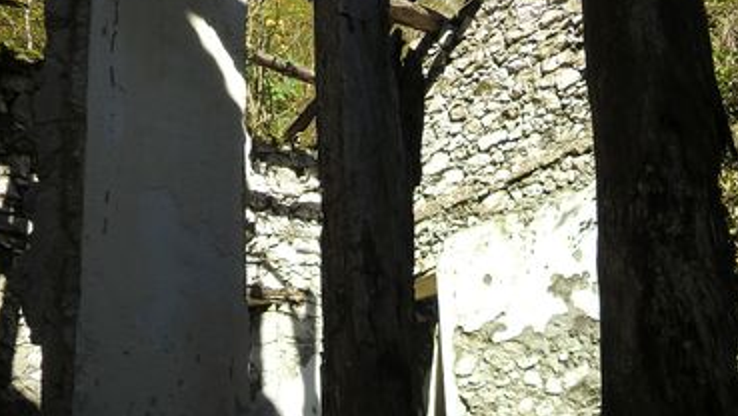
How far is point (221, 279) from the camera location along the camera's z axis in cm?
388

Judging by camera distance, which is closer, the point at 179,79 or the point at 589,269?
the point at 179,79

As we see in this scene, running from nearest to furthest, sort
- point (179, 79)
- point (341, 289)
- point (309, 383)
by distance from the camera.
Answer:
point (341, 289)
point (179, 79)
point (309, 383)

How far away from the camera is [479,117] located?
8407 millimetres

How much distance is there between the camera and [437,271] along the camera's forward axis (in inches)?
333

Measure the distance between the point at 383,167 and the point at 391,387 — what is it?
761 millimetres

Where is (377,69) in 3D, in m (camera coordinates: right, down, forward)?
(0.03, -0.49, 3.64)

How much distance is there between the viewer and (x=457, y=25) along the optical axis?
28.7 feet

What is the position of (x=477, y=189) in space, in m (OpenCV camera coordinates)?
(0.88, -0.15, 8.29)

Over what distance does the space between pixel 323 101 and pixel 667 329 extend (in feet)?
6.03

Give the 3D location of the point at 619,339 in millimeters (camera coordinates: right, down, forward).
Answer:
(525, 275, 2129)

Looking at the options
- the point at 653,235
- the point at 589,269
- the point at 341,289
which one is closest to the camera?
the point at 653,235

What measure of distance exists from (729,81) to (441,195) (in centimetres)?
264

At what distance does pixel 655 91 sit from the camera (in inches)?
88.0

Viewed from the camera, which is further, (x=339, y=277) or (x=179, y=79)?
(x=179, y=79)

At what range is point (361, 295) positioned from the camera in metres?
3.33

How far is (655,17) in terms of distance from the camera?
2.28 m

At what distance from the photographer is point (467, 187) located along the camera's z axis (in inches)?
331

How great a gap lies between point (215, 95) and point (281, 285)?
482 centimetres

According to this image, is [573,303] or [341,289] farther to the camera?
[573,303]

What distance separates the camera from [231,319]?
3841mm

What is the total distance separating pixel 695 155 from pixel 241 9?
8.35 ft

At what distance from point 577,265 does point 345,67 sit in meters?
4.01
